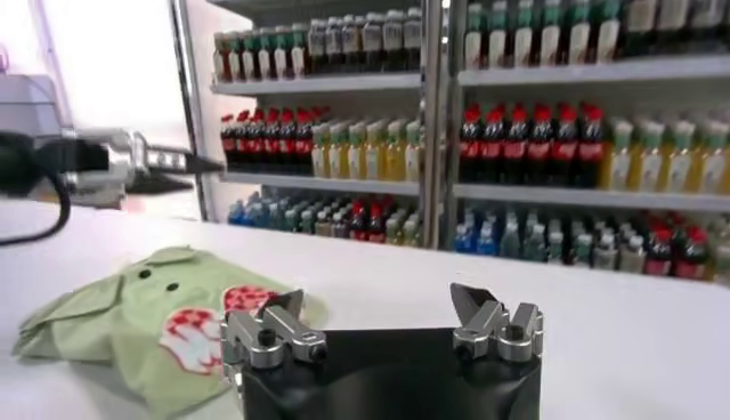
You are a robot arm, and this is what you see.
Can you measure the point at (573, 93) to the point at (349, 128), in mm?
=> 802 mm
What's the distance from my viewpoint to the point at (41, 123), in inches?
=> 112 in
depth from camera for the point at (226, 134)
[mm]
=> 1546 mm
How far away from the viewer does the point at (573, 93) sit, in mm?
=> 1329 mm
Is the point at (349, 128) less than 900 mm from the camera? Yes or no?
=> No
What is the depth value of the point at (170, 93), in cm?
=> 233 cm
